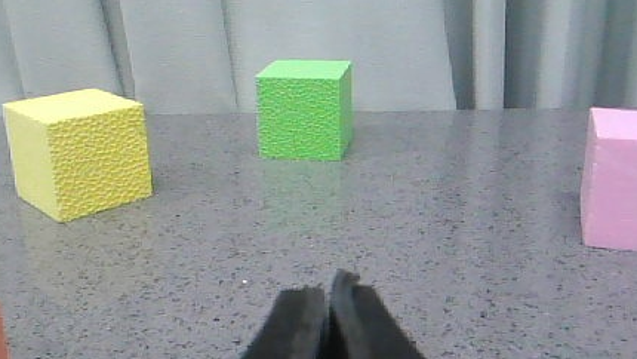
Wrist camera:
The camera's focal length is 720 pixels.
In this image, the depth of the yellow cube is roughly 41.3 cm.
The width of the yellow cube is 8.2 cm.
